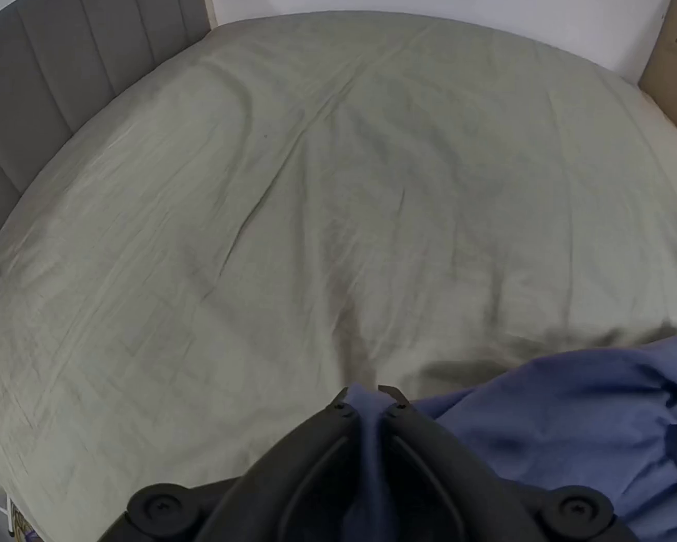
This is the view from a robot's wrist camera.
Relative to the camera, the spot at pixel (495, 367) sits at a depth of 15 cm.
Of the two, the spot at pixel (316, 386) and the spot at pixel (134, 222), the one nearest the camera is the spot at pixel (316, 386).
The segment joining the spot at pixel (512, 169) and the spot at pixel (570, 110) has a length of 25 cm.
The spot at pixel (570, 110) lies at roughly 31 cm from the camera.
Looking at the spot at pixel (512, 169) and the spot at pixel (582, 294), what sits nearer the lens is the spot at pixel (582, 294).
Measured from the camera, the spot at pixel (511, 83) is 35 cm away.
